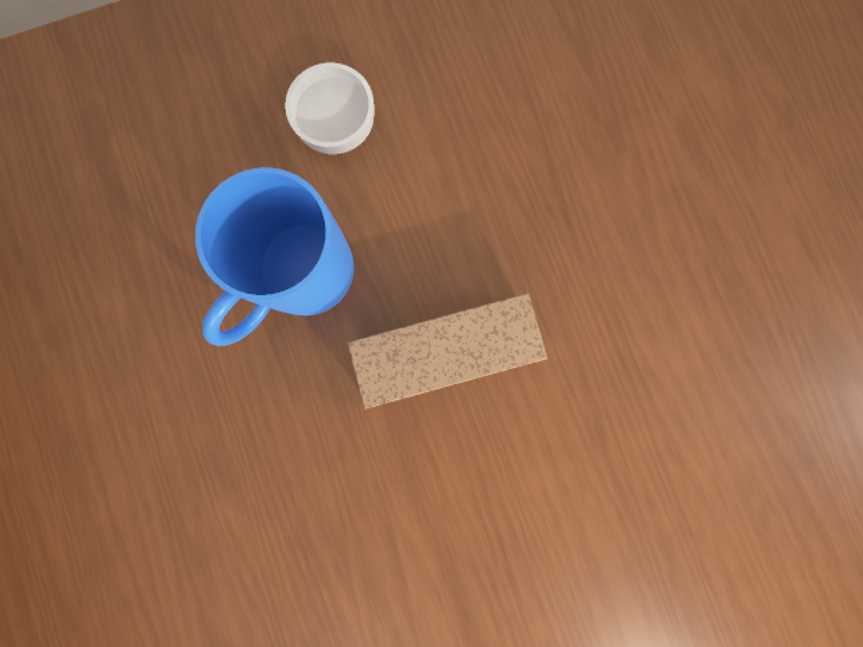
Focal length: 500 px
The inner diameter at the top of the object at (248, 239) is 74 mm.
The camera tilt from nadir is 5°.
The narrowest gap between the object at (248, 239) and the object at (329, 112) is 55 mm.
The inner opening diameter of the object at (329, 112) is 62 mm.
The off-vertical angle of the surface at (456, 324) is 90°.
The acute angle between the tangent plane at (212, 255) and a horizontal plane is 90°.
